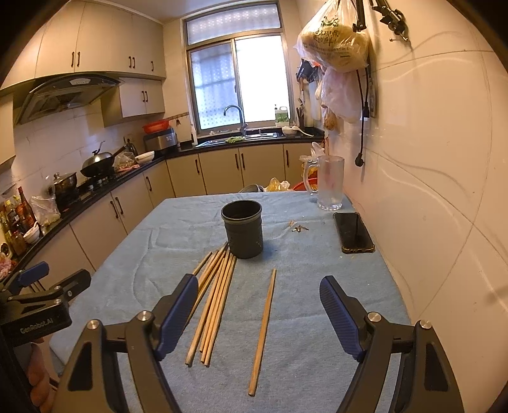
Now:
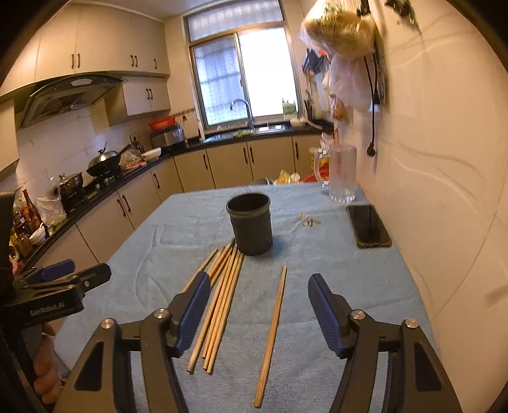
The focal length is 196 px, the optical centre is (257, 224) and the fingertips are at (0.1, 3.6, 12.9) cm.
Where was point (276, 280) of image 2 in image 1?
[266, 281]
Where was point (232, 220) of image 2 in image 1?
[226, 225]
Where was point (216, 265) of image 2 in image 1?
[210, 267]
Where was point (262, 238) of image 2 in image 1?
[254, 243]
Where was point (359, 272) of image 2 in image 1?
[343, 275]
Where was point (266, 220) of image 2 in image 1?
[258, 226]
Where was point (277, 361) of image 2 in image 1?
[268, 353]
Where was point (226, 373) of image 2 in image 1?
[221, 365]
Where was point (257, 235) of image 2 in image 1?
[249, 240]
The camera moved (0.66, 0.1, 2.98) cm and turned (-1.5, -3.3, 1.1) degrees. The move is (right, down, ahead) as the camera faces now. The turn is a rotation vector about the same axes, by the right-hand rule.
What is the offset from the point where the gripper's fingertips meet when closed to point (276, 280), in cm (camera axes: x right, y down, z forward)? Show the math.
Match in image 1: (266, 281)
Lens distortion: small
Corrected for the turn = (266, 281) rotated by (1.5, 3.3, -1.1) degrees = (278, 275)
Parallax in y = 275 - 280 = -5 px, too small to triangulate
Estimated depth ≈ 31.8 cm
Right of the camera ≈ 3.1 cm
Down from the camera ≈ 9.4 cm
Offset = (right, down, depth) - fingertips = (3.1, 9.4, 31.8) - (0.1, 3.6, 12.9) = (3.0, 5.8, 18.9) cm
Would closing now pinch that exact spot? no
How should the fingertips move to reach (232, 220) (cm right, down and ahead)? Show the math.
Match in image 1: (226, 225)
Lens distortion: small
Corrected for the turn = (226, 225) rotated by (1.5, 3.3, -1.1) degrees = (237, 220)
Parallax in x = 237 - 232 = 5 px, too small to triangulate
Estimated depth ≈ 34.8 cm
Right of the camera = (x - centre x) * depth / focal length = (232 - 257) * 34.8 / 196 = -4.4 cm
Down from the camera = (y - centre y) * depth / focal length = (220 - 224) * 34.8 / 196 = -0.7 cm
Offset = (right, down, depth) - fingertips = (-4.4, -0.7, 34.8) - (0.1, 3.6, 12.9) = (-4.5, -4.3, 21.9) cm
Would closing now pinch that exact spot? no
